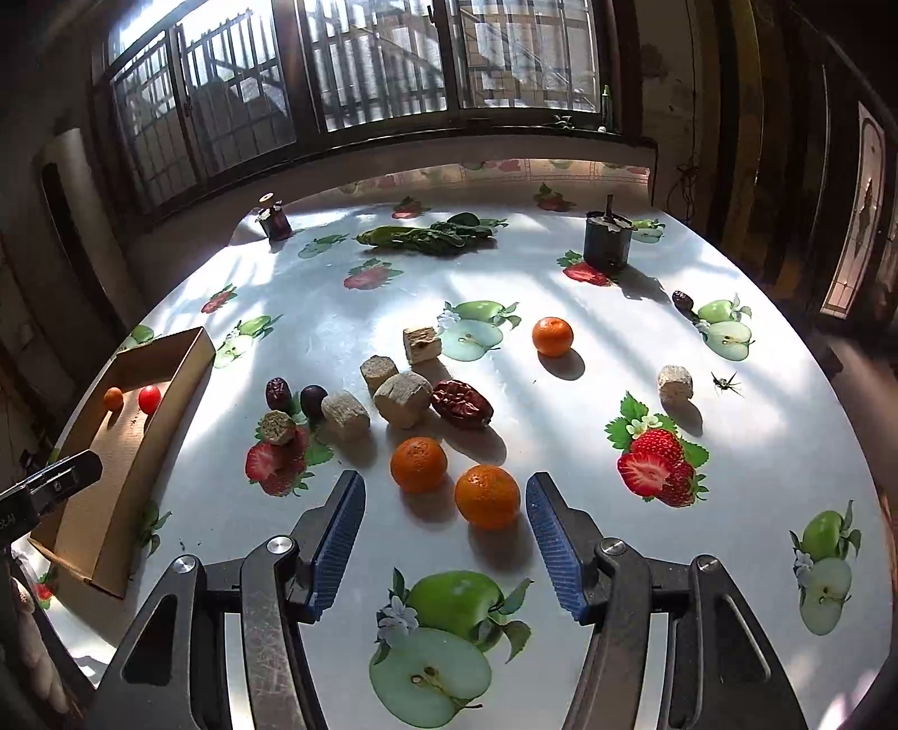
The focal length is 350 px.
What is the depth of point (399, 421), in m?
0.230
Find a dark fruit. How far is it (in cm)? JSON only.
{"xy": [313, 393], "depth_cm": 23.9}
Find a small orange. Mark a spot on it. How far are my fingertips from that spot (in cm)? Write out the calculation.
Where the fingertips would meet: pixel (446, 482), depth: about 12.9 cm
Small orange: pixel (553, 336), depth: about 25.5 cm
Ahead = object depth - fingertip depth = 25.5 - 12.9 = 12.6 cm
Right of the fingertips: about 8.4 cm
Down from the fingertips: about -7.7 cm
Distance = sqrt(ahead^2 + right^2 + down^2) = sqrt(12.6^2 + 8.4^2 + (-7.7)^2) = 17.0 cm
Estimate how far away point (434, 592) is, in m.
0.158
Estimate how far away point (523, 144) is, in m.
0.983
